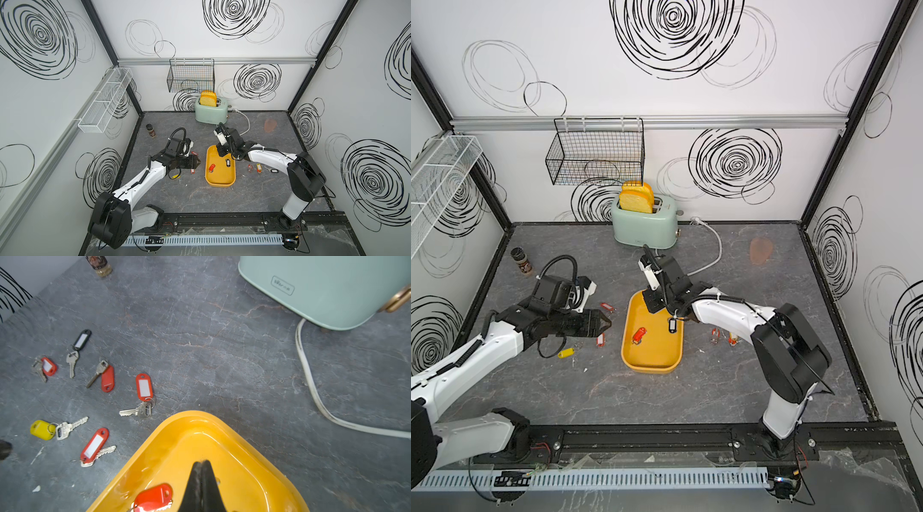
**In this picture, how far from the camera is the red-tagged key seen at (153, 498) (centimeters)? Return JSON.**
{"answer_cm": 18.0}

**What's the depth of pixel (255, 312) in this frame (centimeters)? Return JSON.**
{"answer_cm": 26.7}

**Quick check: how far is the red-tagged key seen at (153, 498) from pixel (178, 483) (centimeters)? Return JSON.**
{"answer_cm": 3.3}

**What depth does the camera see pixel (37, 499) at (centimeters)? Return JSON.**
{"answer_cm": 20.0}

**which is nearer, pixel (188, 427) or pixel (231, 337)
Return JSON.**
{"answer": "pixel (188, 427)"}

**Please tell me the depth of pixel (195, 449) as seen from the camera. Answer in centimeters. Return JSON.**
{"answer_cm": 19.6}

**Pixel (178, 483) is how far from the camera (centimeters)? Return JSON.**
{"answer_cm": 18.5}

